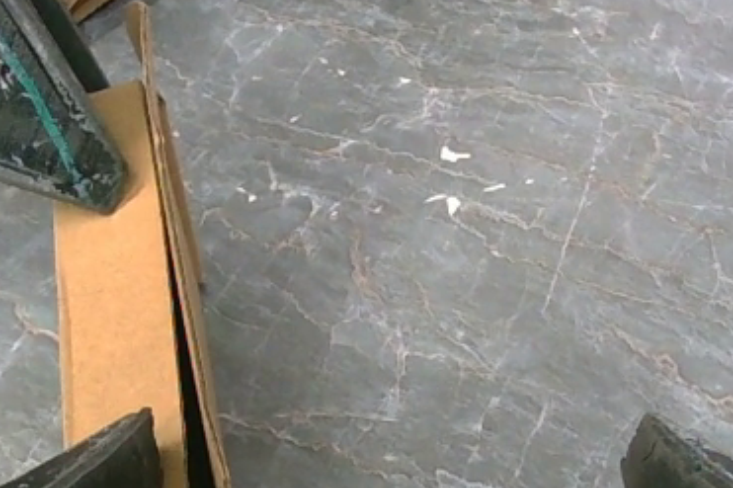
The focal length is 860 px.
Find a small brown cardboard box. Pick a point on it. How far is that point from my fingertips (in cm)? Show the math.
Where the fingertips would meet: at (391, 432), depth ~ 15.0 cm
Small brown cardboard box: at (129, 263), depth ~ 18.5 cm
Forward = object depth - fingertip depth = 18.5 - 15.0 = 3.5 cm
Right of the fingertips ~ -5.7 cm
Down from the fingertips ~ -3.3 cm
Distance = sqrt(forward**2 + right**2 + down**2) = sqrt(3.5**2 + (-5.7)**2 + (-3.3)**2) = 7.5 cm
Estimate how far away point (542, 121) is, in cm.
32.9
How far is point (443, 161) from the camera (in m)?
0.32
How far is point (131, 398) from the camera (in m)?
0.17
